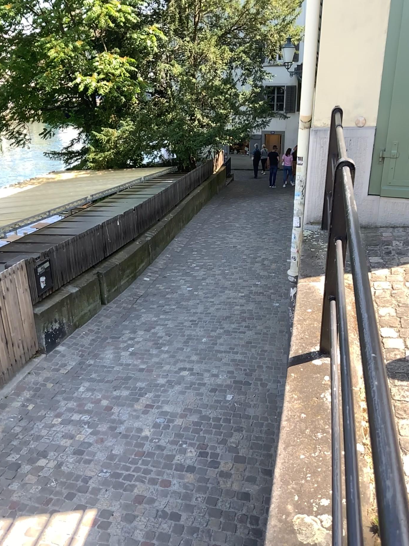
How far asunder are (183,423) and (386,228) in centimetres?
255

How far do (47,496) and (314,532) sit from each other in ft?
9.29

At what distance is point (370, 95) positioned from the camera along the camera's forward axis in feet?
11.7

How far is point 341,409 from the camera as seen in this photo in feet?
3.80

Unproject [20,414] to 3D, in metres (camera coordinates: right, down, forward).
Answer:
(-1.87, 1.44, 4.84)

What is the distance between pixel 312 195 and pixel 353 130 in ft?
1.89

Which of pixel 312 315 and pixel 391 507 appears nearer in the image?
pixel 391 507

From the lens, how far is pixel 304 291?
2.91 metres

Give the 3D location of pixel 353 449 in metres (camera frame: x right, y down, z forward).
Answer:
(0.33, 0.40, 1.07)

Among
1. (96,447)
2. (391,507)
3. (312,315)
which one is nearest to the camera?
(391,507)

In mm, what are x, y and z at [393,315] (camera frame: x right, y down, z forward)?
(1040, 237, 2623)

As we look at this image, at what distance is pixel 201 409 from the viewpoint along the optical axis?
479cm

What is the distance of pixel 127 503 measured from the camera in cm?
361

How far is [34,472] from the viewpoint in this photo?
3947mm

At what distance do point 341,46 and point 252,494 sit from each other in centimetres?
346

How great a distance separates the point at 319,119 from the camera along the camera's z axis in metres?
3.74

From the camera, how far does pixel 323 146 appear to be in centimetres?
377

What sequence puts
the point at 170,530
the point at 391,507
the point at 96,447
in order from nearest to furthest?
the point at 391,507 → the point at 170,530 → the point at 96,447

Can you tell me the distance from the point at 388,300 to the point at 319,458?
1.32 m

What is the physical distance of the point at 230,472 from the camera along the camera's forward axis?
3909 millimetres

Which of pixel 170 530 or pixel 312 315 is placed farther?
pixel 170 530

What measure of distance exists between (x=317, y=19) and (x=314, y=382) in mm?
2750
